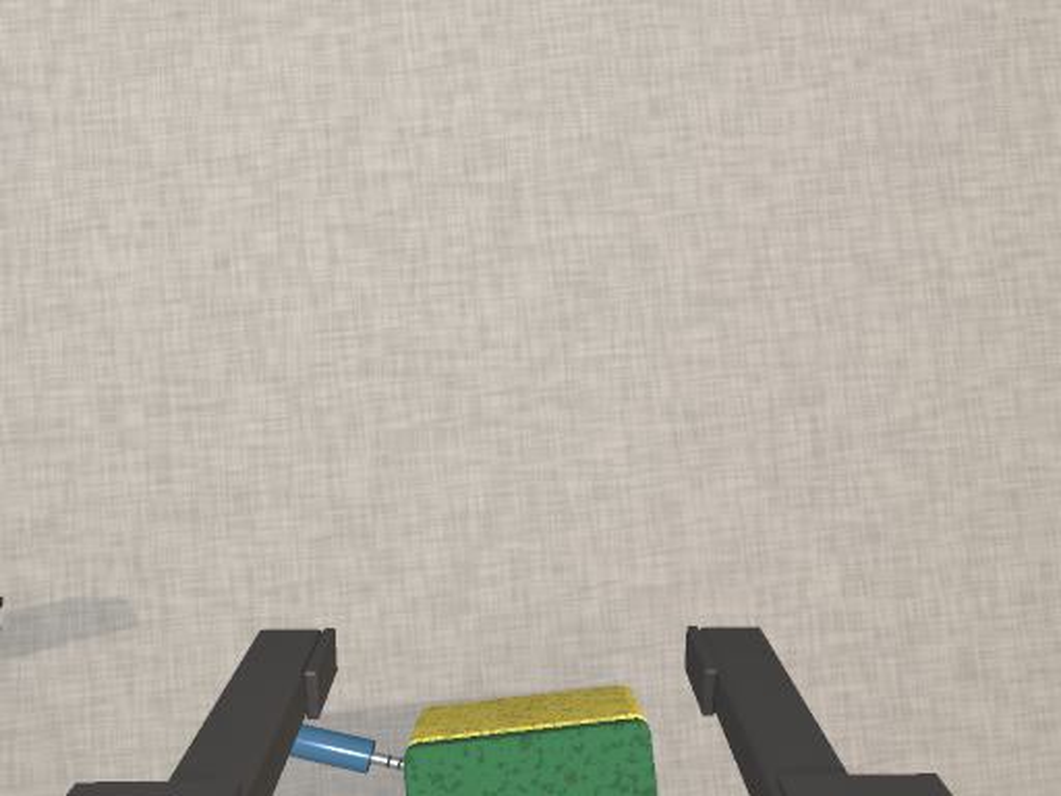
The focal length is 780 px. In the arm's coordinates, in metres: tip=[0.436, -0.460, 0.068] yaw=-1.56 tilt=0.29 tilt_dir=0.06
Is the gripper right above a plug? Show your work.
Plug: pixel (340, 751)
Where the gripper would land: (515, 571)
Offset right in the picture ≈ -0.053 m
Offset up in the picture ≈ -0.053 m
Picture right, in the arm's axes = (cos(yaw), sin(yaw)) = (cos(-1.56), sin(-1.56)) = (0.011, -1.000)
Picture up, in the arm's axes = (-sin(yaw), cos(yaw)) = (1.000, 0.011)
Move = offset right × picture right + offset up × picture up = -0.053 × (0.011, -1.000) + (-0.053) × (1.000, 0.011) = (-0.054, 0.052) m
Goal = tip + move = (0.436, -0.460) + (-0.054, 0.052) = (0.382, -0.408) m
Length of the move = √((-0.054)² + 0.052²) = 0.075 m
Lined up (within 0.02 m)? 0.075 ≥ 0.02, so no
